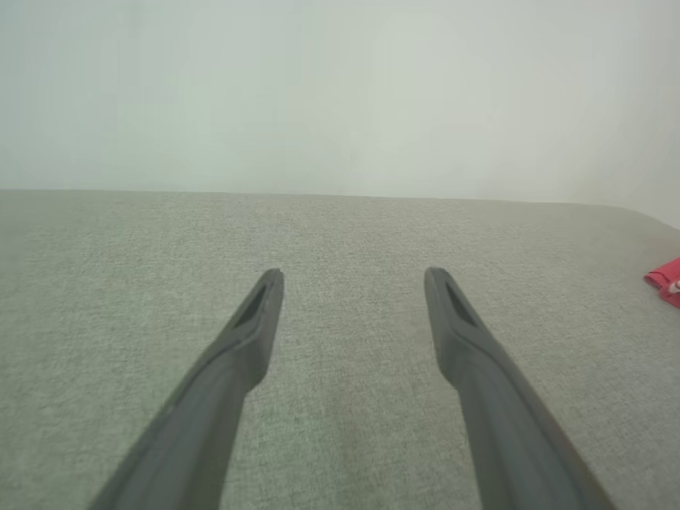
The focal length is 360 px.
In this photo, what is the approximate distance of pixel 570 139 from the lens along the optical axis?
2.041ft

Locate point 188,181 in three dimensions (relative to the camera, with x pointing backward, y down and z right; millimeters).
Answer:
(-471, -96, -199)

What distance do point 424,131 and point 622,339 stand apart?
0.40 metres

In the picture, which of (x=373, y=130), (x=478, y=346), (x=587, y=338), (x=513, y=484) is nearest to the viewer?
(x=513, y=484)

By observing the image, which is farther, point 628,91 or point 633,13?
point 628,91

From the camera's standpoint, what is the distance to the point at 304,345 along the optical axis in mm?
171

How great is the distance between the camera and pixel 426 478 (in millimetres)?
129

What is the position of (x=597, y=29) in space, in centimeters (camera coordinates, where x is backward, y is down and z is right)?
(-52.7, -35.0, 39.8)

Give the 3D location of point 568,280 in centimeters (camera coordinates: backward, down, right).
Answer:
(-26.7, 2.0, 17.8)

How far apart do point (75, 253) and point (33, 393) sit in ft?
0.33

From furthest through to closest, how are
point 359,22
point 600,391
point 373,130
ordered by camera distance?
point 373,130, point 359,22, point 600,391

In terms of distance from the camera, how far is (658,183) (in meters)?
0.76

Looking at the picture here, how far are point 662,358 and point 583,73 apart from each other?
540 mm

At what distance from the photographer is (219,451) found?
67 millimetres

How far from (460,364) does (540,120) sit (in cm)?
64.2

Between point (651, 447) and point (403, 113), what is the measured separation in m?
0.46

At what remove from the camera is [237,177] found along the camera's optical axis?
1.592ft

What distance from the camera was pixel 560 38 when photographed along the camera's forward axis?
1.699ft

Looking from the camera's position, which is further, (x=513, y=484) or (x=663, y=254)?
(x=663, y=254)

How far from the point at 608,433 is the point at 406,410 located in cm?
10.2

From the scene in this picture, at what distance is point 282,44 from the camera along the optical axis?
42.2 cm

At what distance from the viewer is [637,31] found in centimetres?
54.8

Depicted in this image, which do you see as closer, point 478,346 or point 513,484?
point 513,484
